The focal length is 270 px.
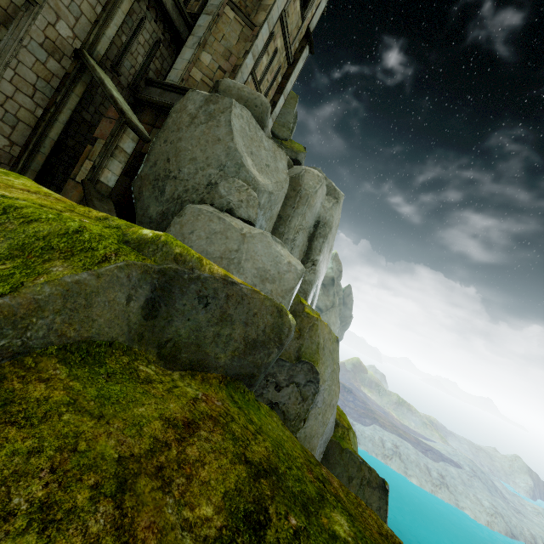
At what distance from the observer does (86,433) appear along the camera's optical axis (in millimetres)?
1526

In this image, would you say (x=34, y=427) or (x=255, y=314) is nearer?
(x=34, y=427)

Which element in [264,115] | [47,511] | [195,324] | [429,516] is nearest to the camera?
[47,511]

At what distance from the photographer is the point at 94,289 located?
6.93 feet

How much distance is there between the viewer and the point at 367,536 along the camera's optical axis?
224 cm

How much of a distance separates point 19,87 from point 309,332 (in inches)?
495

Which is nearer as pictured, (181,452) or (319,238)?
(181,452)

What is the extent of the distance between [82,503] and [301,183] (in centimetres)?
1350

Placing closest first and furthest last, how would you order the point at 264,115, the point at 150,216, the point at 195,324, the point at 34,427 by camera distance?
the point at 34,427 → the point at 195,324 → the point at 150,216 → the point at 264,115

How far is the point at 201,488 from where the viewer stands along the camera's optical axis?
65.1 inches

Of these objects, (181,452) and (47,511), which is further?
(181,452)

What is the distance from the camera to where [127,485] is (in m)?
1.41

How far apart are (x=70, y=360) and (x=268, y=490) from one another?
1.67 m

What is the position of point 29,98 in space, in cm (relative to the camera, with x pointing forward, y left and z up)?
(826, 737, 528)

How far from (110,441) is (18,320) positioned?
0.92m

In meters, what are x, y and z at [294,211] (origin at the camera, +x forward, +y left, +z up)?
(13.38, -1.11, 2.99)

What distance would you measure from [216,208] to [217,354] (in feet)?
20.7

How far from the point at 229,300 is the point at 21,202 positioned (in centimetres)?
203

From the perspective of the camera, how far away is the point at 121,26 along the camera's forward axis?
9.95 metres

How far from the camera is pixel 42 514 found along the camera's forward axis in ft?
3.67

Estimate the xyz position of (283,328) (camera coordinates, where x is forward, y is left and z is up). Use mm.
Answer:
(3480, -147, -723)

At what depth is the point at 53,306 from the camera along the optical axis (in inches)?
72.4

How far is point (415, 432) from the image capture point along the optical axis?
62438 mm
